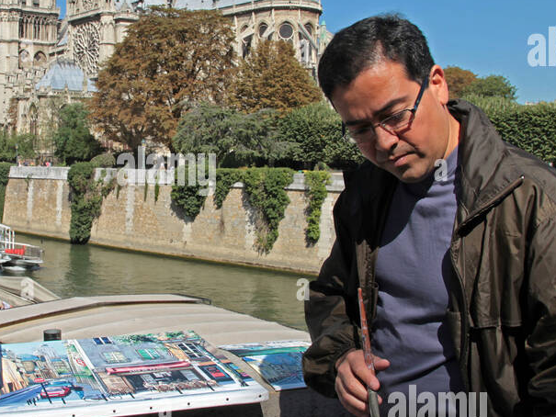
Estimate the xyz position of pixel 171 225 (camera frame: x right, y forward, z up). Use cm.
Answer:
(-440, 3314, -70)

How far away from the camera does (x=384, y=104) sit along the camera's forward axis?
1959 mm

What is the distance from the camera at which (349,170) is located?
2363mm

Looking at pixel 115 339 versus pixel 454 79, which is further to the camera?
pixel 454 79

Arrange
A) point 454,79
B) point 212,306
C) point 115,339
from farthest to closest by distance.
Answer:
point 454,79, point 212,306, point 115,339

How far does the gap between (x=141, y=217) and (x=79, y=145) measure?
17330mm

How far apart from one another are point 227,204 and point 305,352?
2877cm

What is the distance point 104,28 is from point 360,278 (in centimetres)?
7307

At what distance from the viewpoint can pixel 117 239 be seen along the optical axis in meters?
35.4

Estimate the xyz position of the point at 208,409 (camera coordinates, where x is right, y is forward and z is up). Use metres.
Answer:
(-0.25, 2.89, -0.72)

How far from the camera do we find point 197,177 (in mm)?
31591

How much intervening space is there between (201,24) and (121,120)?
6129mm

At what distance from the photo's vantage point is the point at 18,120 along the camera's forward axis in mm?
74689

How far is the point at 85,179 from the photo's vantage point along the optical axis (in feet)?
122

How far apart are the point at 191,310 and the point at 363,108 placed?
3.43 m

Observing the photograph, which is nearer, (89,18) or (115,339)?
(115,339)

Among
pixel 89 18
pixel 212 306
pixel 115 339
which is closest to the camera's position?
pixel 115 339

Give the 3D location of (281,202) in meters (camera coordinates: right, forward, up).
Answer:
(0.09, 28.90, 0.21)

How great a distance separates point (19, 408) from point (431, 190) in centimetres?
138

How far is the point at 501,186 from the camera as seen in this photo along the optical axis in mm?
1857

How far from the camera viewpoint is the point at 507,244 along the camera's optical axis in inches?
72.4

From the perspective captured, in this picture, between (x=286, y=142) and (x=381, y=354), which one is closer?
(x=381, y=354)

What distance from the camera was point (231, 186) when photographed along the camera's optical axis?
30.7 metres
